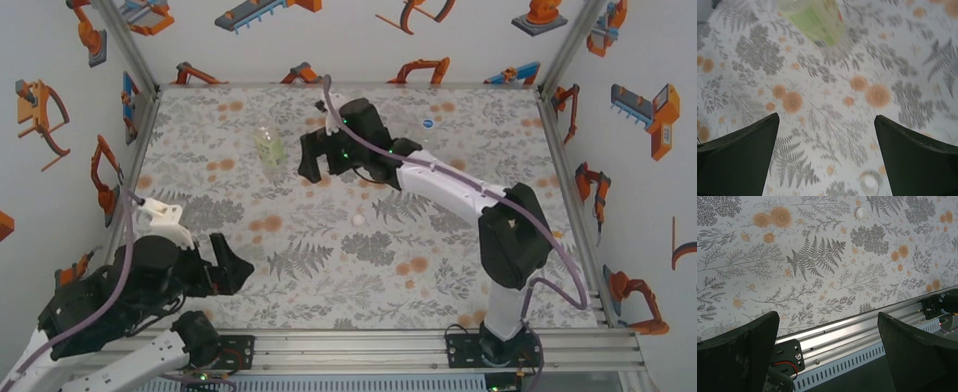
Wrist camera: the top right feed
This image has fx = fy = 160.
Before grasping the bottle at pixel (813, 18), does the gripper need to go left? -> yes
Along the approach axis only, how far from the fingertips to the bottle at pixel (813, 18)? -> Roughly 4 inches.
